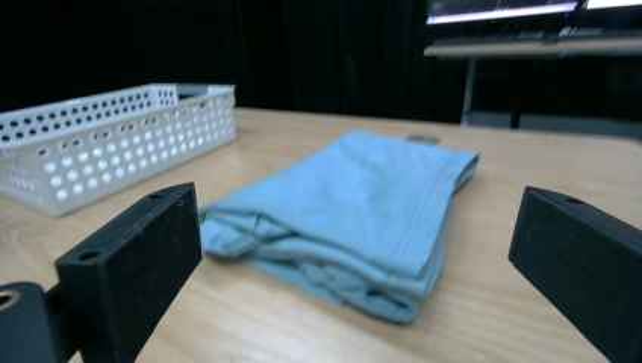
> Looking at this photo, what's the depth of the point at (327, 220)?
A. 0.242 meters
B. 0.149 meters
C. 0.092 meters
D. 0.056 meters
A
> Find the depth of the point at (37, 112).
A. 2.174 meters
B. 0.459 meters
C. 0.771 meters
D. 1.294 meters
B
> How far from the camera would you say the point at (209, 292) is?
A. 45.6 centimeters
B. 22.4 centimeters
B
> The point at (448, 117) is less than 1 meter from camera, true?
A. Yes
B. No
B
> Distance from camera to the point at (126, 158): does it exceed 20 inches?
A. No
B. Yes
A
